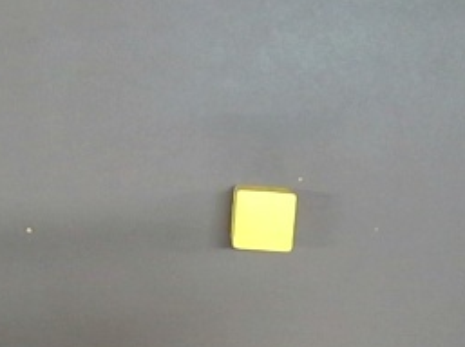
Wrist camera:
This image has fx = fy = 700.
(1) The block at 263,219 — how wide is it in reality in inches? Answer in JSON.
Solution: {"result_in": 2.2}
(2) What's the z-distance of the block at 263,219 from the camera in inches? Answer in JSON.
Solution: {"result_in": 23.1}
